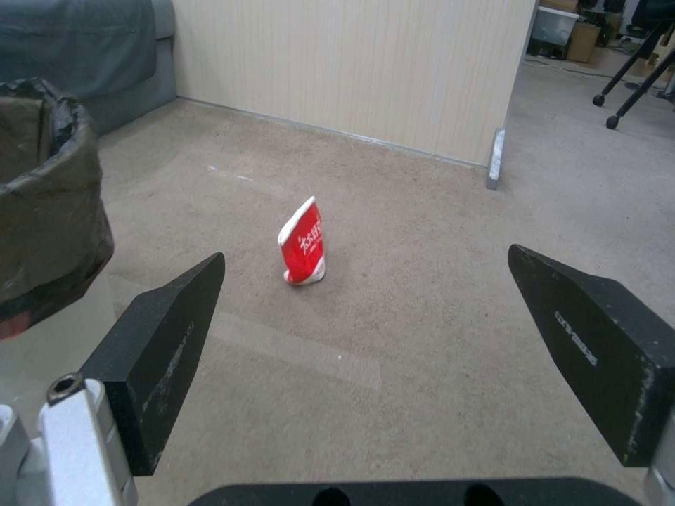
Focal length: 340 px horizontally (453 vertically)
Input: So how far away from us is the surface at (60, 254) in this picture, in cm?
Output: approx. 33.7 cm
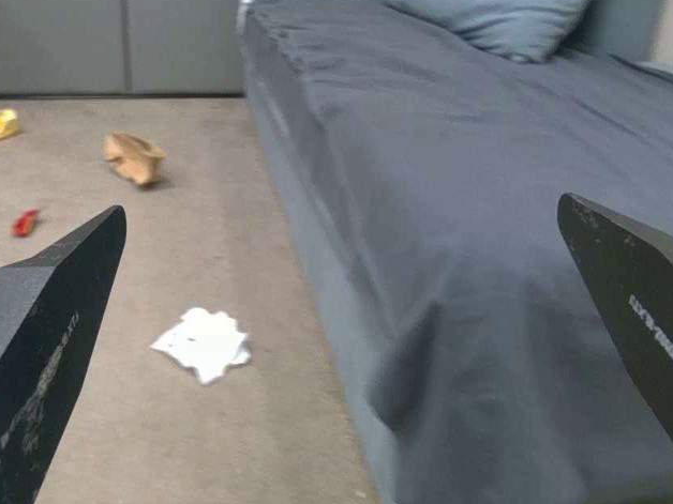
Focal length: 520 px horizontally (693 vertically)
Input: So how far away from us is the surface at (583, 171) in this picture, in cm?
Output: approx. 55.0 cm
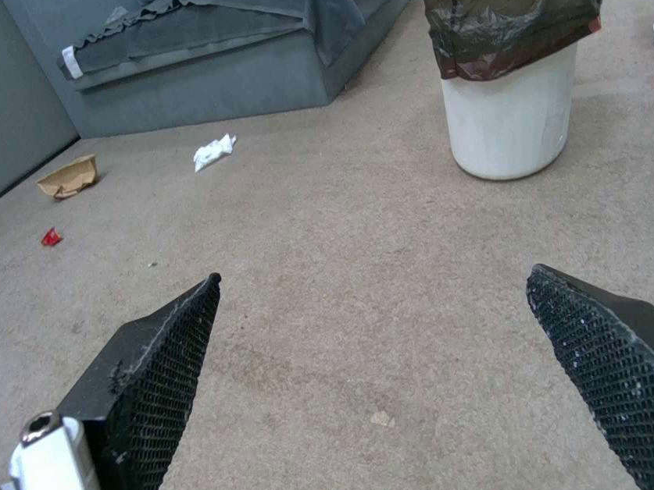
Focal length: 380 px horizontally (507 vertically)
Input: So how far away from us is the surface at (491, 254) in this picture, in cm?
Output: approx. 54.0 cm
